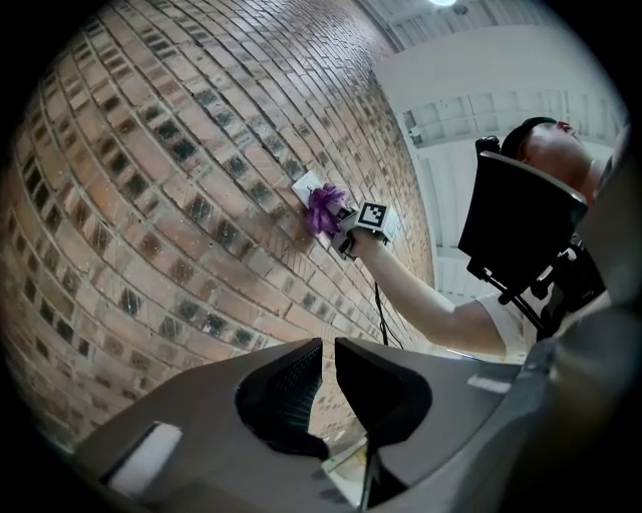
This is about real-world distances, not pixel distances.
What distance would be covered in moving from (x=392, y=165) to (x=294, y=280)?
0.862m

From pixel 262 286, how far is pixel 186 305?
6.94 inches

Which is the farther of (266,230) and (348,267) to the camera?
(348,267)

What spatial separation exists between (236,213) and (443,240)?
2.672 m

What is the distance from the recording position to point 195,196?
23.7 centimetres

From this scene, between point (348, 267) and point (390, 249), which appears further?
point (390, 249)

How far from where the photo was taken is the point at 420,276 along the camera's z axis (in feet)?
4.434

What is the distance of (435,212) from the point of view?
1765 mm

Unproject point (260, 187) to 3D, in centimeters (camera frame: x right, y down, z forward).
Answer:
(-14.6, -16.3, 32.5)

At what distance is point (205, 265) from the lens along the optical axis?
267 mm

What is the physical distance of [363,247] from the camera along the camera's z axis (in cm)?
33.8

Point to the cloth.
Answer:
(323, 208)

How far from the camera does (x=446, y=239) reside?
6.324 ft

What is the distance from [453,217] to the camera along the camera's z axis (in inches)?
64.52

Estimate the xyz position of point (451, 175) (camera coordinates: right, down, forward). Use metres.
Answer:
(1.493, -0.936, 1.300)

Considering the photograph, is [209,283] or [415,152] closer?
[209,283]

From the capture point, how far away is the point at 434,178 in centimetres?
145.6

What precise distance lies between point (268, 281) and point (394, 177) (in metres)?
0.887
